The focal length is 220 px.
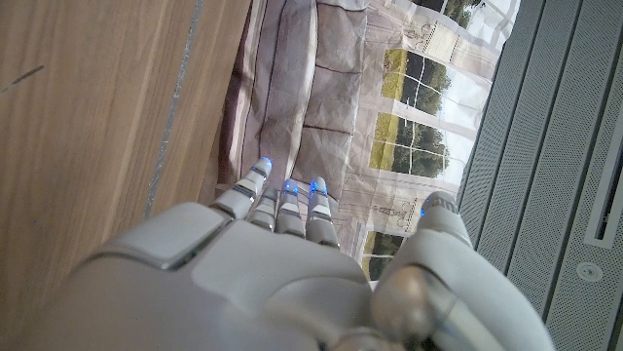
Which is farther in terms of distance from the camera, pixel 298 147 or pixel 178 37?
pixel 298 147

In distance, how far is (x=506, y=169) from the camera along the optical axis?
51.96 inches

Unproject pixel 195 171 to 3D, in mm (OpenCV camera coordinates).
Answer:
(-271, -25, 488)

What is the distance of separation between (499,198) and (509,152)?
0.268m

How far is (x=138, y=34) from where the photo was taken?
220mm

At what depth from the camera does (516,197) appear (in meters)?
1.232

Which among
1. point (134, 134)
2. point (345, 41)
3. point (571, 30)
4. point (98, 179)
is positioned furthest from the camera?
point (571, 30)

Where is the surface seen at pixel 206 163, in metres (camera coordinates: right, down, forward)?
(-0.278, -0.047, 0.554)

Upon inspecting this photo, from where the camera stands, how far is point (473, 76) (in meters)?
0.731

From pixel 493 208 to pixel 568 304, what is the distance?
526mm

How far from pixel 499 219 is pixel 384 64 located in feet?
3.998

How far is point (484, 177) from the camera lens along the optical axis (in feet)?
4.683

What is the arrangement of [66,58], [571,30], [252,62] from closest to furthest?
[66,58], [252,62], [571,30]

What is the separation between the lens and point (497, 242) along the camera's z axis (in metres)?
1.263

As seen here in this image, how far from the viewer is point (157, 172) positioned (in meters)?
0.329

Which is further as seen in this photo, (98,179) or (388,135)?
(388,135)

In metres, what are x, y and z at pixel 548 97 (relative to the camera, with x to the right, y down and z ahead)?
(1.300, -0.443, 1.207)

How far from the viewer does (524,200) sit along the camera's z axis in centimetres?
119.4

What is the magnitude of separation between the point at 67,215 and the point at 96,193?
0.104 ft

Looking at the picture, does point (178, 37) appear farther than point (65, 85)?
Yes

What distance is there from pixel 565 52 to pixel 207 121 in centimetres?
185.0

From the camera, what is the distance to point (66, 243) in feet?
0.662
